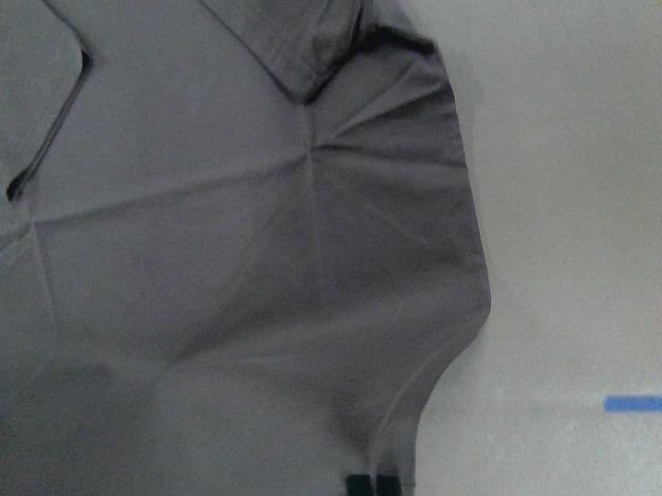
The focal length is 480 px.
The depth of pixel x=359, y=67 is 32.1 centimeters.
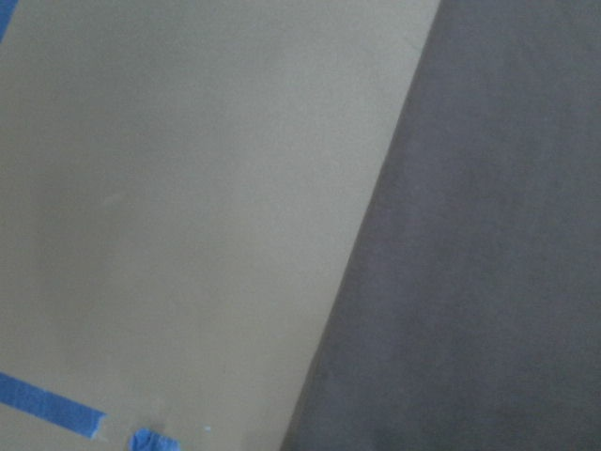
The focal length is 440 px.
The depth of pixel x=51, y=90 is 16.4 centimeters.
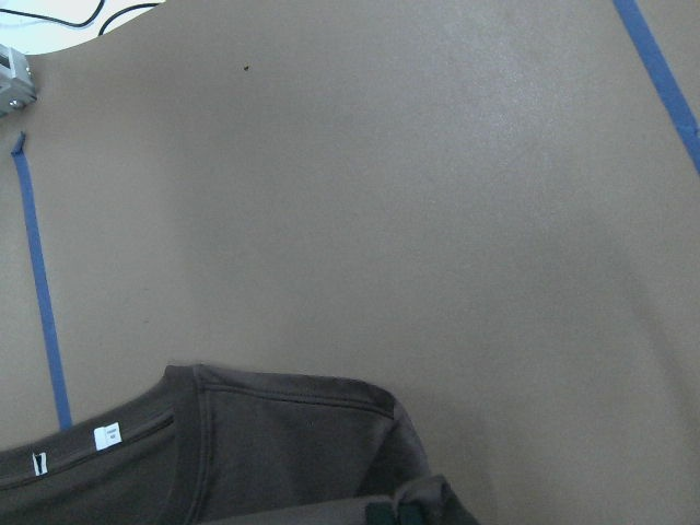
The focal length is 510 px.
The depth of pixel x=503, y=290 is 26.6 centimeters.
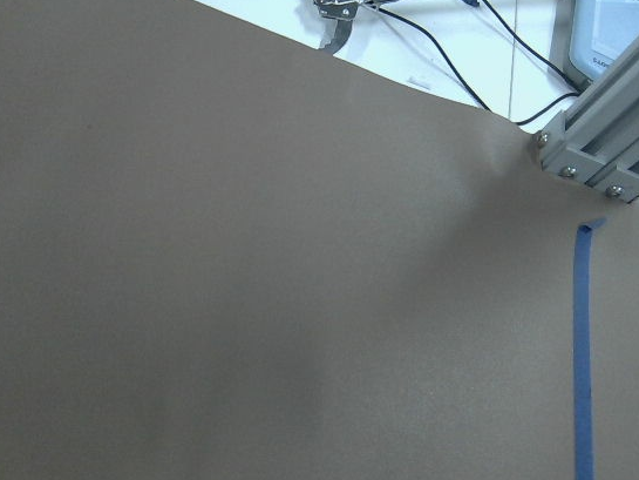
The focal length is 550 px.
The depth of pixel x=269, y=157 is 29.2 centimeters.
